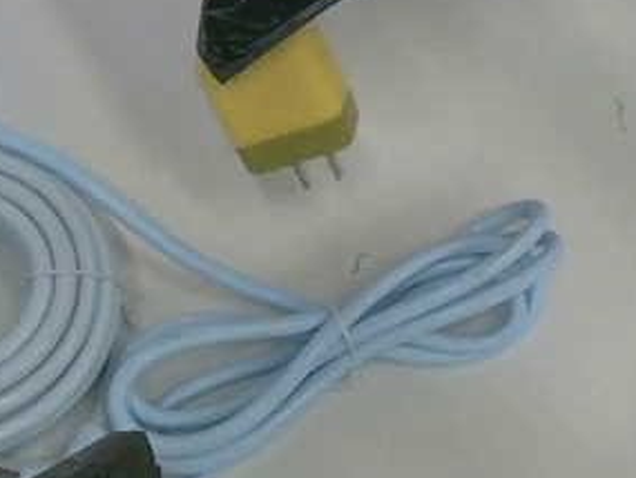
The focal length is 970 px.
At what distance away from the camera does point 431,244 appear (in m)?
0.377

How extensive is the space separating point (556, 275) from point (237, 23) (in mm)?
160

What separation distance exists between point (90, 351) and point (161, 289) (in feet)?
0.154

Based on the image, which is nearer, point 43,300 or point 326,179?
point 43,300

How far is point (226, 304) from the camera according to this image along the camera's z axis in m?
0.363

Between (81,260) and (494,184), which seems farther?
(494,184)

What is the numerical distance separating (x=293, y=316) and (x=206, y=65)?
3.61 inches

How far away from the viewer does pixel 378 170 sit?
15.45 inches

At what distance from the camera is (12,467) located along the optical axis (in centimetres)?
32.9

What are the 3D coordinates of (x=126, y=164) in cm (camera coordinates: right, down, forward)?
(-7.2, -2.8, 38.8)

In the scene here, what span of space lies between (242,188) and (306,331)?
2.77 inches

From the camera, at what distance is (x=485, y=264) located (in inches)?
13.56

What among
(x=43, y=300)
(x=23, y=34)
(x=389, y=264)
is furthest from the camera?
(x=23, y=34)

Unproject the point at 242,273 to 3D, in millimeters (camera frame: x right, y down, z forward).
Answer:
(-26, 13, 349)

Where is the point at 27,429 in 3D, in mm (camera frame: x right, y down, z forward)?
(-91, 61, 315)

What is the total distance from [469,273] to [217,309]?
0.094 meters

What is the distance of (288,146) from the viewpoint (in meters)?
0.320

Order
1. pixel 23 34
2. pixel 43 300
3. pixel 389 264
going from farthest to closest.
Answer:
pixel 23 34 > pixel 389 264 > pixel 43 300

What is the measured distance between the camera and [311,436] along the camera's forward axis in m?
0.342

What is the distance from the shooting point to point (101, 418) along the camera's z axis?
1.084 feet

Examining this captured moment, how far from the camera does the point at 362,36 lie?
42.1 cm

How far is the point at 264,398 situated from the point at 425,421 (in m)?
0.061

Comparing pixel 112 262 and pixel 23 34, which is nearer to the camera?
pixel 112 262
